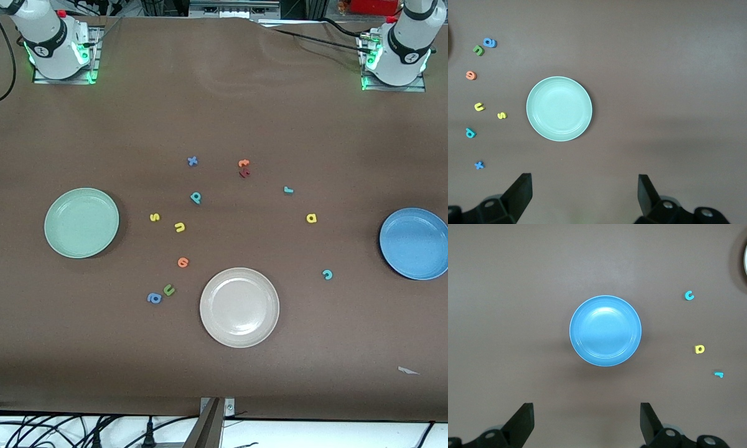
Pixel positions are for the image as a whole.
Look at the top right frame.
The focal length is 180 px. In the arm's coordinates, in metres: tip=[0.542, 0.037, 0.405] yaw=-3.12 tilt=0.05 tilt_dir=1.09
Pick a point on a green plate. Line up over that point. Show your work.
Green plate: at (558, 108)
Where the gripper would land: (597, 110)
Gap right in the image ≈ -0.119 m
Gap up in the image ≈ 0.009 m
Image right, in the arm's axes = (cos(yaw), sin(yaw)) = (cos(-3.12), sin(-3.12)) = (-1.000, -0.022)
Image up, in the arm's axes = (-sin(yaw), cos(yaw)) = (0.022, -1.000)
Move = gap right · image right + gap up · image up = -0.119 · (-1.000, -0.022) + 0.009 · (0.022, -1.000) = (0.119, -0.006) m
Target = tip + move = (0.542, 0.037) + (0.119, -0.006) = (0.661, 0.031) m
Distance to move = √(0.119² + (-0.006)²) = 0.119 m
Lined up already (within 0.02 m)? 0.119 ≥ 0.02, so no
